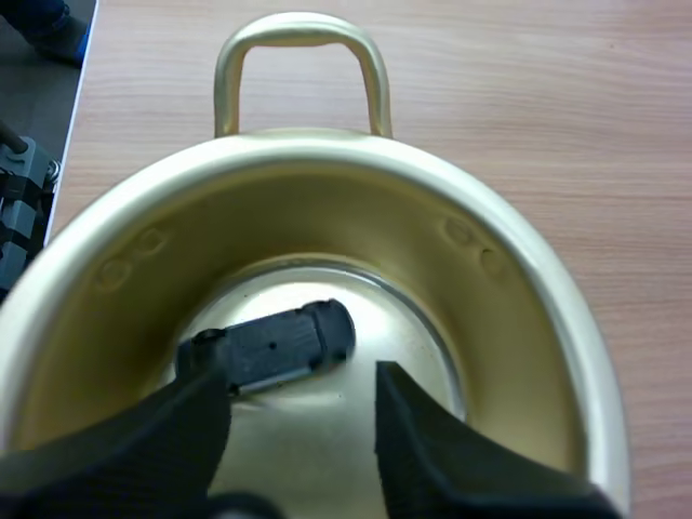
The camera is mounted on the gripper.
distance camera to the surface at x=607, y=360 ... 4.5 inches
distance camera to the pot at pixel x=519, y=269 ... 4.9 inches
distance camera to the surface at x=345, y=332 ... 6.8 inches
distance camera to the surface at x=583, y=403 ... 4.3 inches
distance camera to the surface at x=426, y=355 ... 7.0 inches
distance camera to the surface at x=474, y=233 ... 5.2 inches
